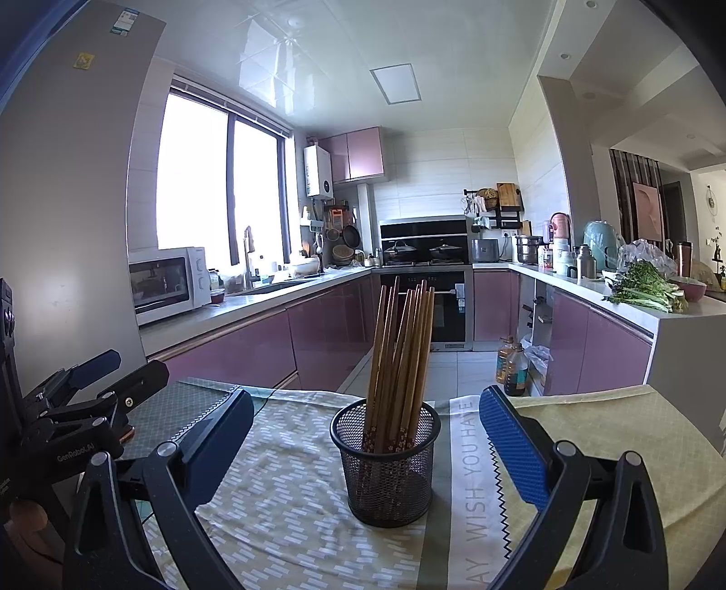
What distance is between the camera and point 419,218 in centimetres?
260.0

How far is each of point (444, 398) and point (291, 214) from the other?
1.97m

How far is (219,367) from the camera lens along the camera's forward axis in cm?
80.0

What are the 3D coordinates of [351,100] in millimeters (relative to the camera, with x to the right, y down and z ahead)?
(-111, -1758, 1791)

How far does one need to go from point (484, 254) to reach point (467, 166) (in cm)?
101.8

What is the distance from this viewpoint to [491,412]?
0.322 feet

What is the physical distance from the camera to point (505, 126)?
2142 millimetres

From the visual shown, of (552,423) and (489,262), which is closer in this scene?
(552,423)

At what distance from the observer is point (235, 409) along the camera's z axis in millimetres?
90

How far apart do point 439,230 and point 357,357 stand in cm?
146.1

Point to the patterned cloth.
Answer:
(282, 499)

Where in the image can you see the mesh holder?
(386, 472)

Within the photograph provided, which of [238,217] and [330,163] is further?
[330,163]

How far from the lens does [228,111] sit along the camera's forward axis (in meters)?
1.44

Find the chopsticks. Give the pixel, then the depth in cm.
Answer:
[402,363], 24.5 cm

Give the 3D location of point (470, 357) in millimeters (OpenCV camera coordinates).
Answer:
(893, 365, 2231)

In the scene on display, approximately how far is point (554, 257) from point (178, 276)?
198.3 centimetres

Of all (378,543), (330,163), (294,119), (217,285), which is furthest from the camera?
(330,163)

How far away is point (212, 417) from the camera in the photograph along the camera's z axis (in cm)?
8.0

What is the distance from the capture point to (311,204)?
2.45 meters
